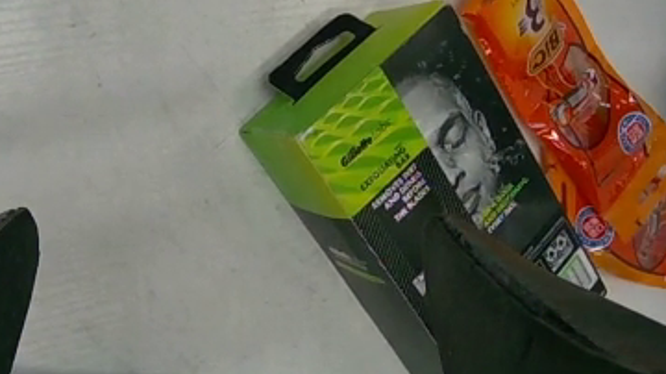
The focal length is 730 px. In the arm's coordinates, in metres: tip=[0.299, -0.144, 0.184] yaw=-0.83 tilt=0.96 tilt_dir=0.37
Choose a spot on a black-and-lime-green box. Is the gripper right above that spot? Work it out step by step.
Black-and-lime-green box: pixel (391, 134)
Where the gripper would land: (64, 176)
Offset right in the image ≈ 0.124 m
Offset up in the image ≈ 0.019 m
Image right, in the arm's axes = (cos(yaw), sin(yaw)) = (cos(-0.83), sin(-0.83)) = (0.675, -0.738)
Image up, in the arm's axes = (-sin(yaw), cos(yaw)) = (0.738, 0.675)
Move = offset right × image right + offset up × image up = 0.124 × (0.675, -0.738) + 0.019 × (0.738, 0.675) = (0.098, -0.079) m
Target = tip + move = (0.299, -0.144) + (0.098, -0.079) = (0.397, -0.223) m
Distance to move = √(0.098² + (-0.079)²) = 0.126 m
Lined up (within 0.02 m)? 0.126 ≥ 0.02, so no
